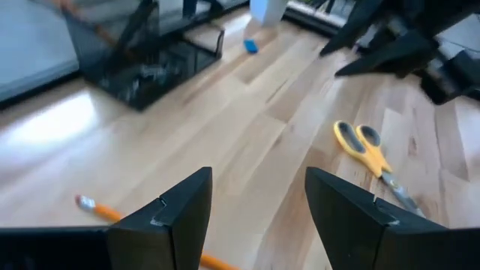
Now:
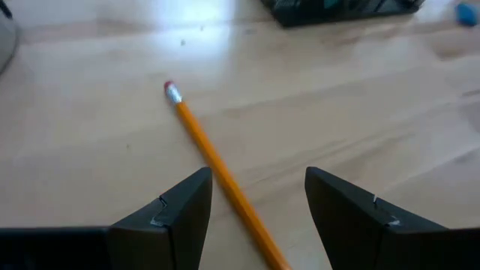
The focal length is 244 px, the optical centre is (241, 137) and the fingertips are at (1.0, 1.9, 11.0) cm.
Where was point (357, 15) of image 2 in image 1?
[185, 78]
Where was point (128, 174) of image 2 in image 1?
out of view
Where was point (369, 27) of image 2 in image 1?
[197, 82]
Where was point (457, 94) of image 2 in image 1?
[263, 102]
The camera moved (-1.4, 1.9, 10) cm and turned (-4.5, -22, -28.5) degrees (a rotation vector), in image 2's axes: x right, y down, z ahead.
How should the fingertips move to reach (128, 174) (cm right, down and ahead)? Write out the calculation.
In image 1: out of view, so can't triangulate
Depth by eye ~ 13.7 cm
Right of the camera = (x - centre x) * depth / focal length = (128 - 241) * 13.7 / 244 = -6.3 cm
Down from the camera = (y - centre y) * depth / focal length = (174 - 137) * 13.7 / 244 = 2.1 cm
From the fingertips = (right, down, depth) - fingertips = (-6.3, 2.1, 13.7) - (1.0, 1.9, 11.0) = (-7.3, 0.2, 2.7) cm
Is that point where the fingertips would close? no
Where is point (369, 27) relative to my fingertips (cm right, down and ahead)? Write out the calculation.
In image 1: (197, 82)
Lens distortion: too large to triangulate
Depth by eye ~ 26.3 cm
Right of the camera ~ 14.0 cm
Down from the camera ~ -12.0 cm
From the fingertips = (right, down, depth) - fingertips = (14.0, -12.0, 26.3) - (1.0, 1.9, 11.0) = (13.0, -13.9, 15.3) cm
Is that point where the fingertips would close? no
